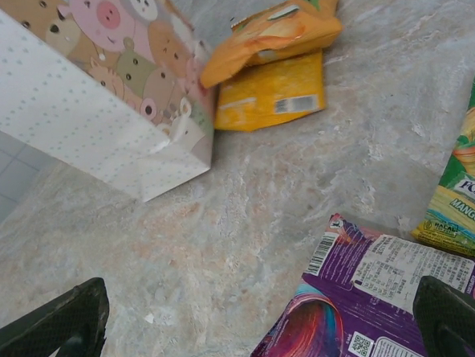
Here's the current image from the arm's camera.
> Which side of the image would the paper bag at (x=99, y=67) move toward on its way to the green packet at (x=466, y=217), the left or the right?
right
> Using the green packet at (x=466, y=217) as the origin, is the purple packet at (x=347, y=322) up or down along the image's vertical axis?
down
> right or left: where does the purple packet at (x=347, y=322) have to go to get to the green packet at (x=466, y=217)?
right
